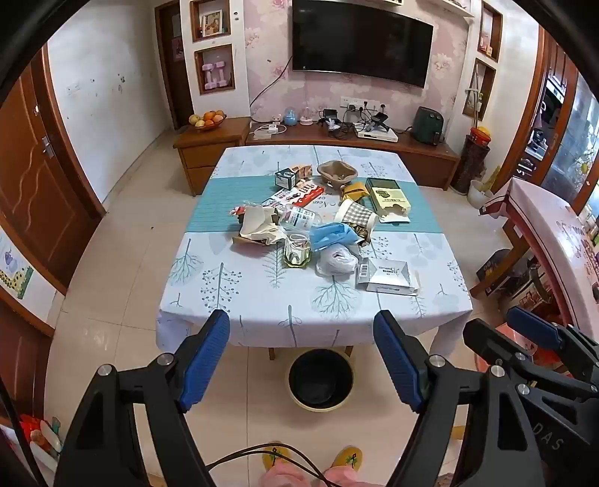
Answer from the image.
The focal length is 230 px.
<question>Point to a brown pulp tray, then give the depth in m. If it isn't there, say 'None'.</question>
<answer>x=337, y=171, 0.645 m</answer>
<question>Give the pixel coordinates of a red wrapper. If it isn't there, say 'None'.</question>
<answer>x=309, y=191</answer>
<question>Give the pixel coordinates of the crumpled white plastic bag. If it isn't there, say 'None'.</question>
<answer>x=334, y=260</answer>
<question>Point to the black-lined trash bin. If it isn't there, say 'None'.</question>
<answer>x=320, y=379</answer>
